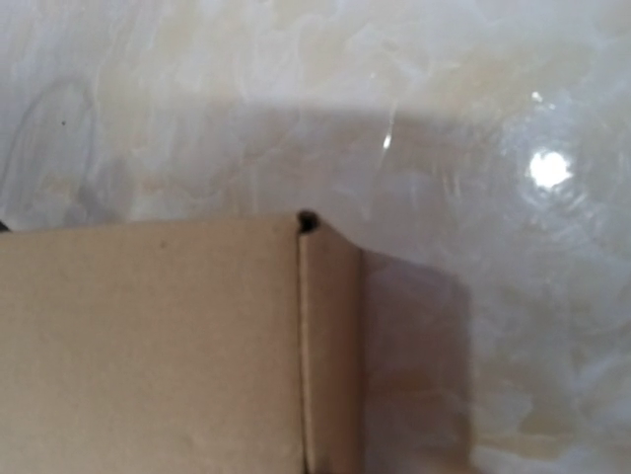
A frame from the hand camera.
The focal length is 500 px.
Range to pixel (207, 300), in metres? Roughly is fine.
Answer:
I'd estimate 0.10 metres.
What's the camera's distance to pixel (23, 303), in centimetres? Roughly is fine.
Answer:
It's roughly 11 centimetres from the lens.
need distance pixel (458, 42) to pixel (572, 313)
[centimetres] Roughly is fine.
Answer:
It comes to 8 centimetres.
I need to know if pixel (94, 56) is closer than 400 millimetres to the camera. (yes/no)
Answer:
yes
